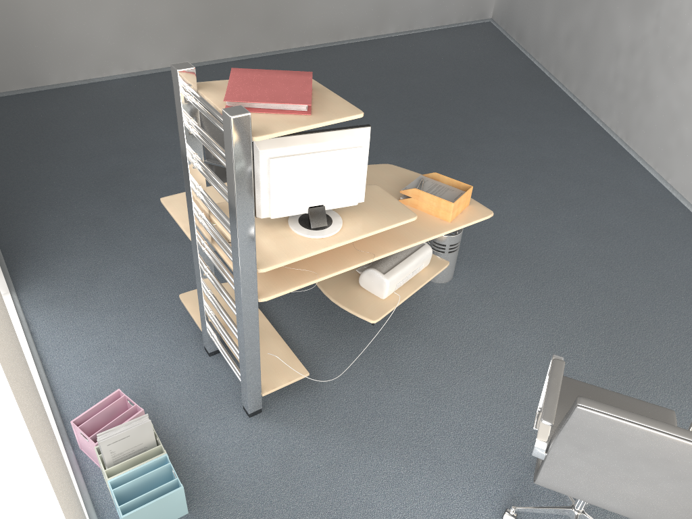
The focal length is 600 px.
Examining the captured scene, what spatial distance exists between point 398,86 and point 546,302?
3553 millimetres

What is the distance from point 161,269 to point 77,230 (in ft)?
2.48

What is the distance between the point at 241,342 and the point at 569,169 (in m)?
3.67

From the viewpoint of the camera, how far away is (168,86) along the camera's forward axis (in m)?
6.10

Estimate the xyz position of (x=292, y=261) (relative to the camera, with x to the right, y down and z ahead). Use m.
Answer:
(-0.22, 0.01, 2.49)

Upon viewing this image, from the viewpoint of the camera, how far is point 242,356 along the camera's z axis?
2693mm

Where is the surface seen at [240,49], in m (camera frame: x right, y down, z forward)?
(-1.20, -2.39, 6.82)

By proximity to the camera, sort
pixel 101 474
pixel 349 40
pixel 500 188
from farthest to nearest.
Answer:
pixel 349 40, pixel 500 188, pixel 101 474

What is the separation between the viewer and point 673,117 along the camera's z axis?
4960 millimetres

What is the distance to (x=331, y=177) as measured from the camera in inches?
102

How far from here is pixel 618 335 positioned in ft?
11.6

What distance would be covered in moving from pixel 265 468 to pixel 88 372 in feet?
3.59

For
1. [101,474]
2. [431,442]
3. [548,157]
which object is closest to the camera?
[101,474]

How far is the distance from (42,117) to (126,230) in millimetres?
2072

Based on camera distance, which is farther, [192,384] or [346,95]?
[346,95]

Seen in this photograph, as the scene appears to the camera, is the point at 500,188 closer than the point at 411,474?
No

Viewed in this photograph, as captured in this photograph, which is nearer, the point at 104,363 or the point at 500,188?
the point at 104,363

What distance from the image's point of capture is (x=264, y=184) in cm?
251

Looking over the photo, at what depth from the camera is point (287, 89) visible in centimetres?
228

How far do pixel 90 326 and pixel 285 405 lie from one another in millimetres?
1234

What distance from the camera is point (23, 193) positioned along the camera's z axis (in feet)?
14.3

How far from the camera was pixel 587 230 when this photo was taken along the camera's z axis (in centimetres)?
444

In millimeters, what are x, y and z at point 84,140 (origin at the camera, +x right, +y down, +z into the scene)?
(-2214, -1011, 5080)
